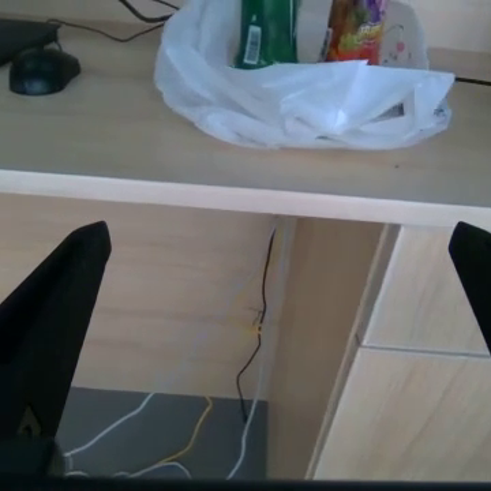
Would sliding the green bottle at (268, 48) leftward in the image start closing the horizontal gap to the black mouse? yes
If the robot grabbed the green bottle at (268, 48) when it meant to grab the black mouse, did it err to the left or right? right
